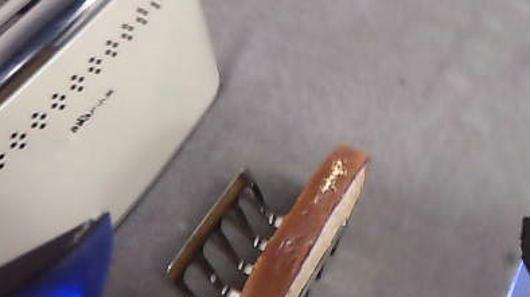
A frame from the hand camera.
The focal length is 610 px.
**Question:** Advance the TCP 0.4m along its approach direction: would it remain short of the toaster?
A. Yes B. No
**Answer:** B.

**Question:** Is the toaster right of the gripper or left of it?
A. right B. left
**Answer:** B.

